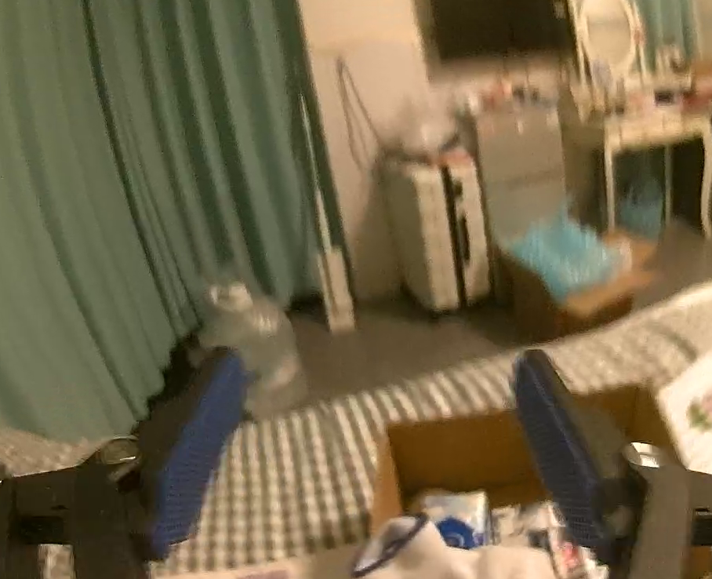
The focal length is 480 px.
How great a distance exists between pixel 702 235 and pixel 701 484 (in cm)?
261.5

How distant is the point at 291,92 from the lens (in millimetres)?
1962

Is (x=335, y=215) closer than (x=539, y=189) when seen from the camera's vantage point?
No

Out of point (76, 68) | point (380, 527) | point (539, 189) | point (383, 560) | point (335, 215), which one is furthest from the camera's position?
point (335, 215)

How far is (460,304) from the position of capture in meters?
1.958

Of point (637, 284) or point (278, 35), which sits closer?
point (637, 284)

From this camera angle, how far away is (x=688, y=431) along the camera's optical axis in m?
0.374

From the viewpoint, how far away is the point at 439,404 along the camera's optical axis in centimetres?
51.0

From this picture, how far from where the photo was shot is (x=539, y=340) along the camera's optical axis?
1680 millimetres

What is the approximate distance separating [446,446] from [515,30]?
81.63 inches

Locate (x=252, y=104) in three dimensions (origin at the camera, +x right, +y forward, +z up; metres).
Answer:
(-0.455, 1.949, 0.787)

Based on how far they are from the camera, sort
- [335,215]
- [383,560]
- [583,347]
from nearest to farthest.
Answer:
[383,560] < [583,347] < [335,215]

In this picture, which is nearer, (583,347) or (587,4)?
(583,347)

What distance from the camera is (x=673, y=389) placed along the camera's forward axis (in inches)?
16.71

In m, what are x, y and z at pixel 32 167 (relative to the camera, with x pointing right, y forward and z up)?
(-0.931, 1.129, 0.318)

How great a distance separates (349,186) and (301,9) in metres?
0.809

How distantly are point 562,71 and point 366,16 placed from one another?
98.6 centimetres

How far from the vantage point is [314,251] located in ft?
7.156

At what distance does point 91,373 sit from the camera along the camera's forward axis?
129.3cm

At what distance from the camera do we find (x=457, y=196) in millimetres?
1752

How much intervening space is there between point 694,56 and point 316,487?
2.916 m

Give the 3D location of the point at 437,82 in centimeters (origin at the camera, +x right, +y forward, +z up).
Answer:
(35.8, 196.2, 89.9)

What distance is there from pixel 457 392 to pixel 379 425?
3.63 inches
